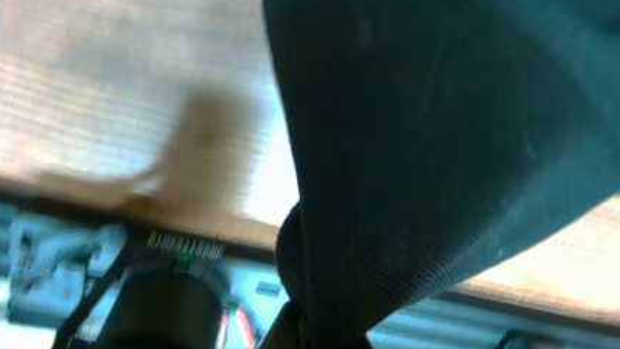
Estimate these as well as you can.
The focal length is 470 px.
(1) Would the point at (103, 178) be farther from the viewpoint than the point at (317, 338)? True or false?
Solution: true
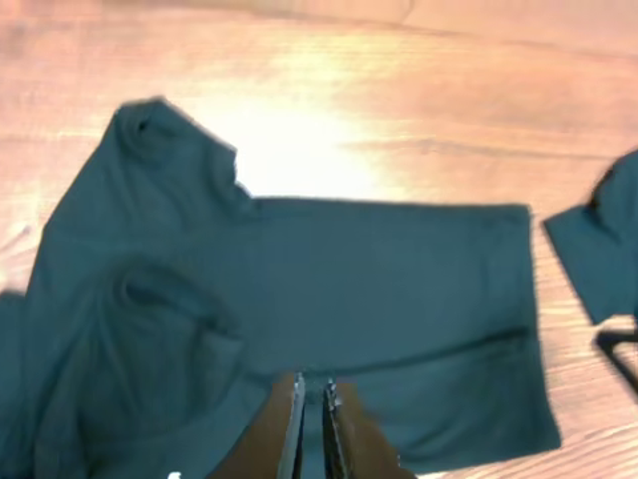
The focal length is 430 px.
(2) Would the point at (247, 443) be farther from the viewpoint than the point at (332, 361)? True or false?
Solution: false
